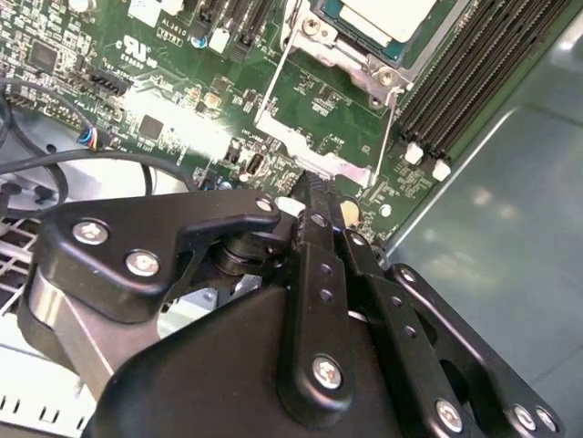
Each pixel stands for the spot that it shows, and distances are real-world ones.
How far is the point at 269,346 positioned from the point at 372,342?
2.9 centimetres

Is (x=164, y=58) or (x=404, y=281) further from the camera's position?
(x=164, y=58)

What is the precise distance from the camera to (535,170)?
16.6 cm

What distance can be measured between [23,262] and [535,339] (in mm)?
240

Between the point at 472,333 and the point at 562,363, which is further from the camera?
the point at 562,363

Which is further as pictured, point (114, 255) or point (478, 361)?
point (478, 361)

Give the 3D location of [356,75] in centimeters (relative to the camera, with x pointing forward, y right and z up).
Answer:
(18.4, 3.4, 7.2)

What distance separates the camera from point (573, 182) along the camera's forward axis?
0.482 ft

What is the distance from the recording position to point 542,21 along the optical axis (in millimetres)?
179

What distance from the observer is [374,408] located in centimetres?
6.8

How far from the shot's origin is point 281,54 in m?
0.183

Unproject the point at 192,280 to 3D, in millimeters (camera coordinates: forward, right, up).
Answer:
(101, -27, -18)

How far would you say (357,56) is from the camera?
0.588ft

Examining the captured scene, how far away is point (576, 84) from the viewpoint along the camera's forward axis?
0.543ft

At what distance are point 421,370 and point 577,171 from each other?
0.422 ft

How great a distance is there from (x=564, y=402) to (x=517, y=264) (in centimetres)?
5.5

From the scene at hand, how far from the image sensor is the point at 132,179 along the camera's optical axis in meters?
0.225

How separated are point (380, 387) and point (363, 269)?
41 millimetres

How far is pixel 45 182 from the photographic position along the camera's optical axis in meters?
0.225

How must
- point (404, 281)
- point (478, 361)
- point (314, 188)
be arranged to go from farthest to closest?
point (314, 188), point (404, 281), point (478, 361)

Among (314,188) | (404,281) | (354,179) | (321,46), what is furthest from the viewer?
(354,179)

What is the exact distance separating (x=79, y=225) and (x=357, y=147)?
167 mm

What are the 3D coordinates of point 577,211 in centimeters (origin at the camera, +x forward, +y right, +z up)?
(14.1, 11.3, 0.2)
